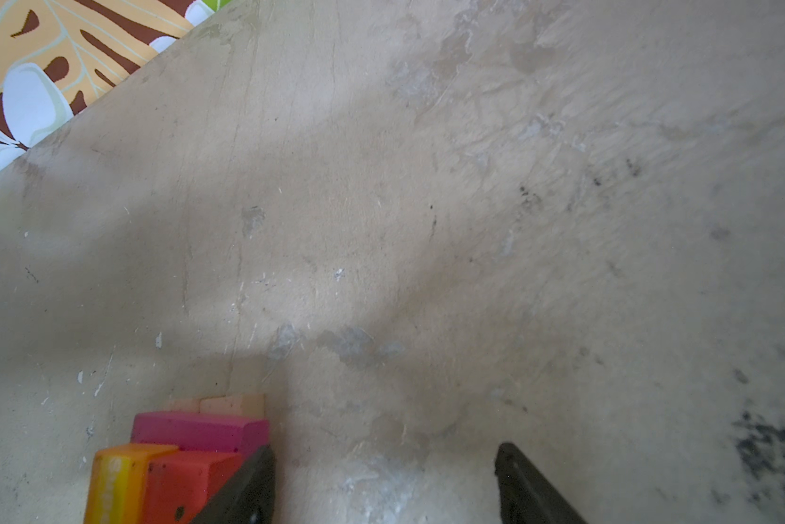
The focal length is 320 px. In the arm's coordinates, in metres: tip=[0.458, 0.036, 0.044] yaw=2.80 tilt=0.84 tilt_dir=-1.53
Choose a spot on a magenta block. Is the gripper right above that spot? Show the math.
Magenta block: pixel (194, 431)
Where the gripper would land: (409, 446)
Gap right in the image ≈ -0.077 m
Gap up in the image ≈ 0.004 m
Image right, in the arm's axes = (cos(yaw), sin(yaw)) = (cos(2.80), sin(2.80)) = (-0.942, 0.335)
Image up, in the arm's axes = (-sin(yaw), cos(yaw)) = (-0.335, -0.942)
Move = gap right × image right + gap up × image up = -0.077 × (-0.942, 0.335) + 0.004 × (-0.335, -0.942) = (0.071, -0.030) m
Target = tip + move = (0.458, 0.036) + (0.071, -0.030) = (0.529, 0.006) m
Distance to move = √(0.071² + (-0.030)²) = 0.077 m
Lined up (within 0.02 m)? 0.077 ≥ 0.02, so no
